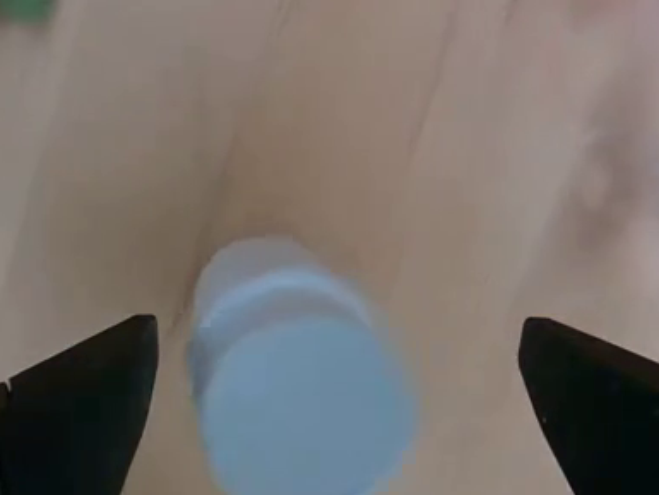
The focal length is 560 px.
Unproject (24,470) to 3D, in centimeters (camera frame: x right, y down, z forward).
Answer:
(-3.5, 2.6, 6.0)

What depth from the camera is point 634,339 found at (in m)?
0.194

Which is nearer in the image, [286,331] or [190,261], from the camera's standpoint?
[286,331]

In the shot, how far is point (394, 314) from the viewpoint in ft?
0.564

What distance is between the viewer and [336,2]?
6.06 inches

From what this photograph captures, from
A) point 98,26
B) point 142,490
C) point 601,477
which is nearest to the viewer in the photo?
point 601,477

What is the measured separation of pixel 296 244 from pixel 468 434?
85mm

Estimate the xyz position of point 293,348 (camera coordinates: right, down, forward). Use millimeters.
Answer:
(-6, 17, 91)

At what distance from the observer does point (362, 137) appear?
0.161 m

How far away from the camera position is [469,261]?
0.175 metres

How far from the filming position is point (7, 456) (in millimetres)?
57

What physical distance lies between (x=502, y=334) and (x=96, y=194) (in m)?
0.130

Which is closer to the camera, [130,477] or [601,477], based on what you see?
[601,477]

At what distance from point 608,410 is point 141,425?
75 mm

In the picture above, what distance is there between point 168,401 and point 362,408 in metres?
0.084

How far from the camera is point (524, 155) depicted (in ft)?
0.571

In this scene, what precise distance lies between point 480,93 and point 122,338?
12.6 cm

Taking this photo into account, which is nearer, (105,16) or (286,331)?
(286,331)

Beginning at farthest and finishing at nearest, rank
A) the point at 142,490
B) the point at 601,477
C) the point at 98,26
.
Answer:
1. the point at 142,490
2. the point at 98,26
3. the point at 601,477

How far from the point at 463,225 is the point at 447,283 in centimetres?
1.8

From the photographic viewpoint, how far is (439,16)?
0.161 m

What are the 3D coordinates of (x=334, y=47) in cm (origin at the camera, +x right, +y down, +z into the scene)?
(0.1, -5.6, 15.5)

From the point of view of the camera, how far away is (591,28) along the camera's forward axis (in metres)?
0.173
